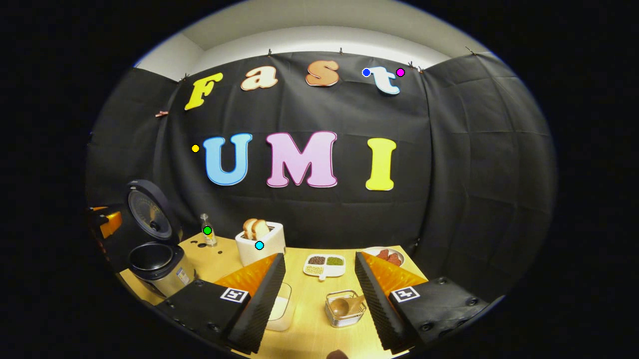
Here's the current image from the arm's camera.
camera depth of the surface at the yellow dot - 71.7 cm
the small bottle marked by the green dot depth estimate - 58.0 cm
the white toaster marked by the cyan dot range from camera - 46.9 cm
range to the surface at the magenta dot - 75.5 cm
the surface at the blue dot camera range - 74.8 cm
